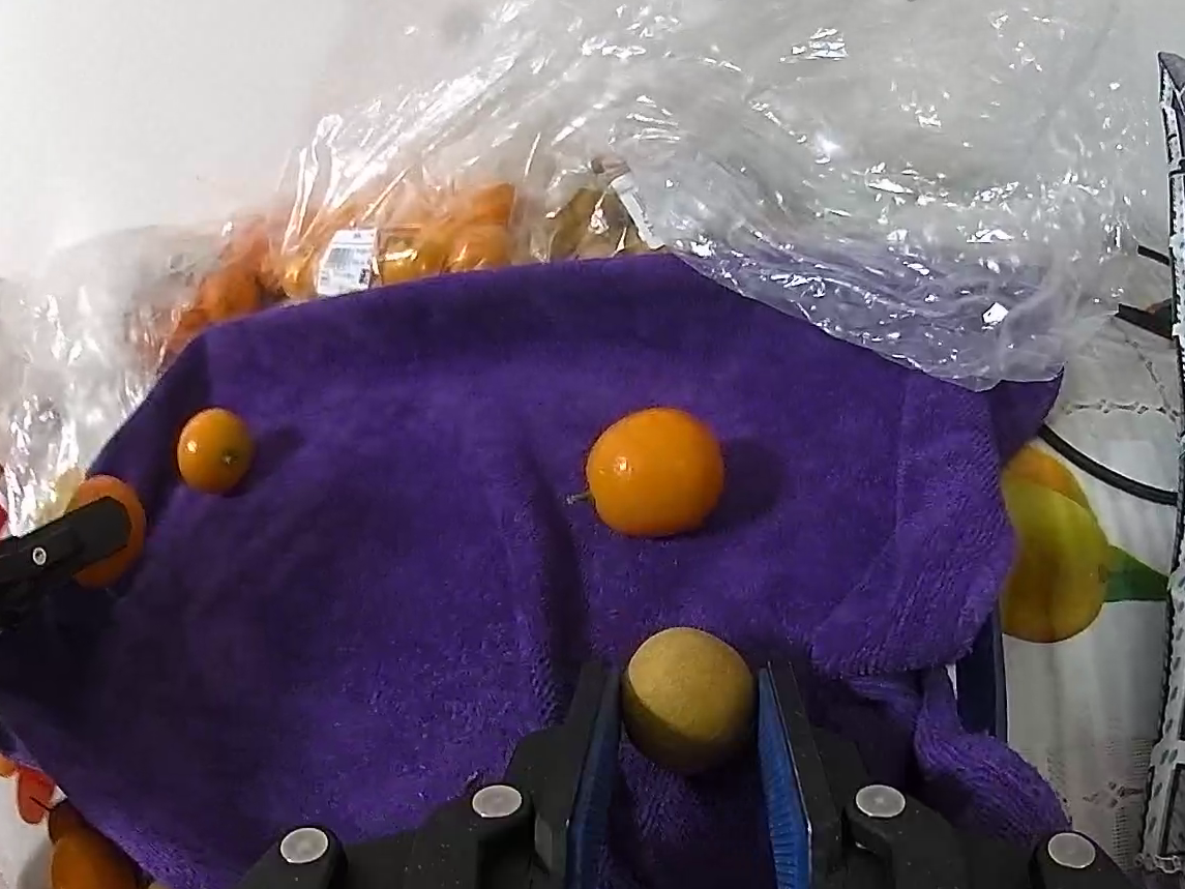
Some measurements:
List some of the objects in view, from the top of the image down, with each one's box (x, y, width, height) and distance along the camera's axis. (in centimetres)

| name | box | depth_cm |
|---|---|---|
| orange fruit | [448, 182, 68, 45] | 26.6 |
| orange fruit | [446, 224, 65, 48] | 26.0 |
| orange fruit | [196, 263, 67, 59] | 30.9 |
| orange fruit | [586, 408, 138, 129] | 14.7 |
| orange fruit | [177, 408, 77, 87] | 19.4 |

